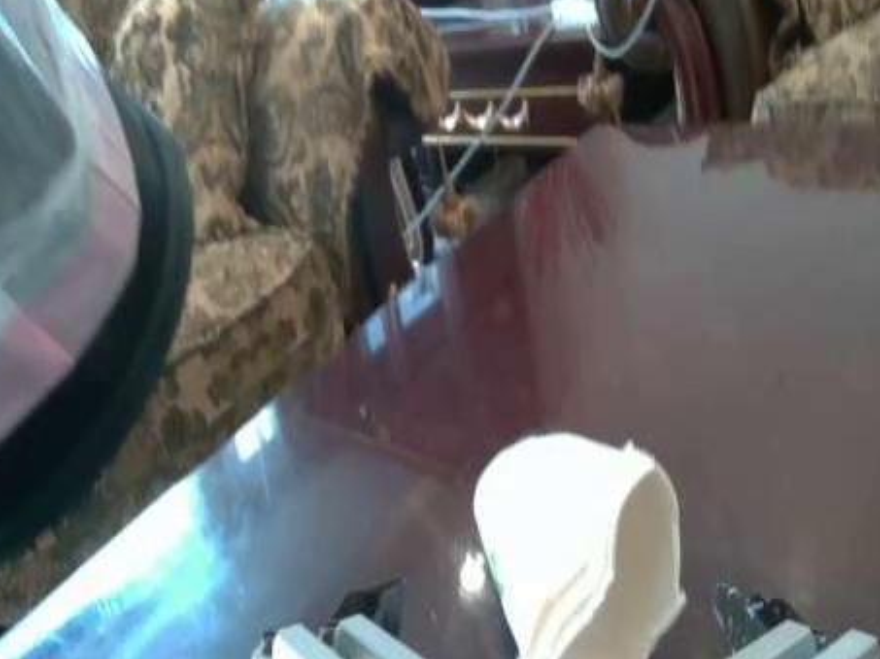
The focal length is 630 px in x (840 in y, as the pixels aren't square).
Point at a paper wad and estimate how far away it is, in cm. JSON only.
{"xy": [579, 547], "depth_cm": 22.9}
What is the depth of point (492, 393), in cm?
45.5
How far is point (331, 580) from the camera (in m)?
0.352
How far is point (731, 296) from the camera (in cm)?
49.0
